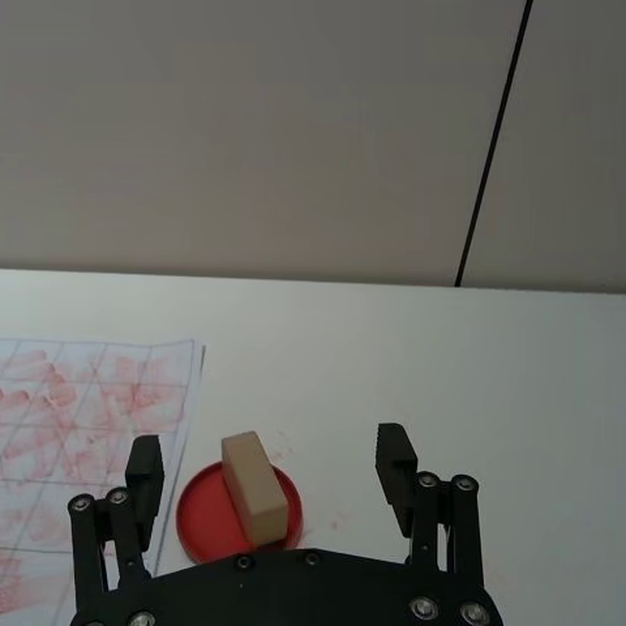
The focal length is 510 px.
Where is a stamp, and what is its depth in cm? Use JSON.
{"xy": [251, 487], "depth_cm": 24.3}
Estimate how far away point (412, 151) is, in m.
0.393
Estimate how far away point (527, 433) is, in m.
0.328
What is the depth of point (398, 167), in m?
0.400
